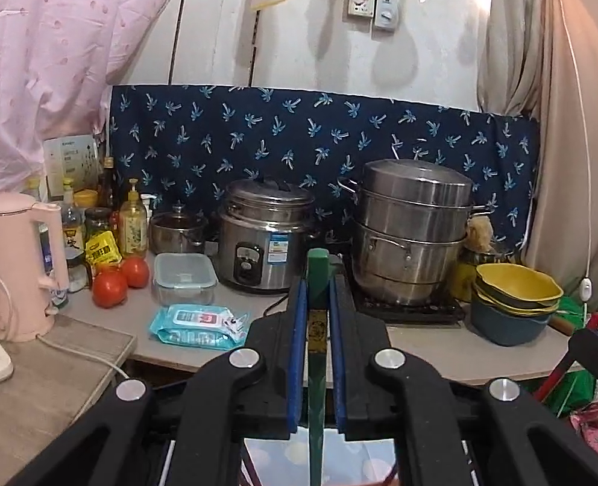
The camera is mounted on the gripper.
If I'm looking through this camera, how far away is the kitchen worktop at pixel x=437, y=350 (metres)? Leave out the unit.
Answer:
0.76
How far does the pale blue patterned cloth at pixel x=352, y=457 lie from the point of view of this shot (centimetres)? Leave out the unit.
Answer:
49
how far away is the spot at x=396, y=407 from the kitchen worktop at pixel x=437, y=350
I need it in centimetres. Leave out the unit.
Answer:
78
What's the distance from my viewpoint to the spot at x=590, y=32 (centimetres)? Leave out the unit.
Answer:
79
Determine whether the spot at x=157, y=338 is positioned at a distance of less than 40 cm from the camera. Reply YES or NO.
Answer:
NO
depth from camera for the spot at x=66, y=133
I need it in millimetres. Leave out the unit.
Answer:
922
